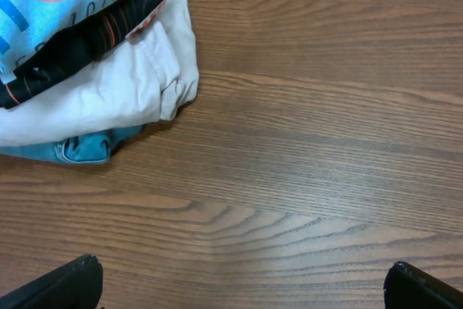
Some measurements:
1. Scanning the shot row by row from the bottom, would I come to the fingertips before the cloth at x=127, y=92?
Yes.
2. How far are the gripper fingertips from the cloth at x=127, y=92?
Around 24.5 cm.
